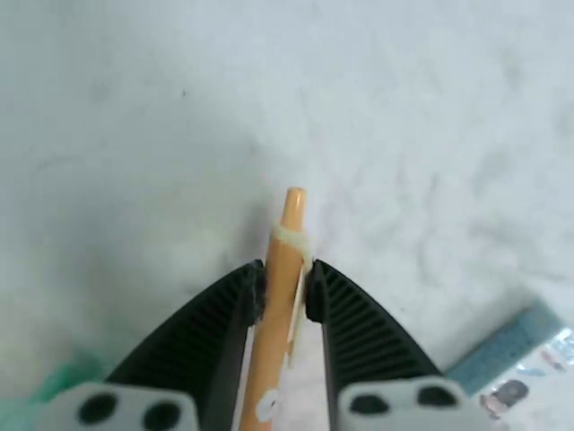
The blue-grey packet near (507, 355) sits 16.5 centimetres from the camera.
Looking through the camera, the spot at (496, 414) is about 17.3 centimetres away.
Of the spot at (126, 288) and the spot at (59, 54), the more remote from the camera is the spot at (126, 288).
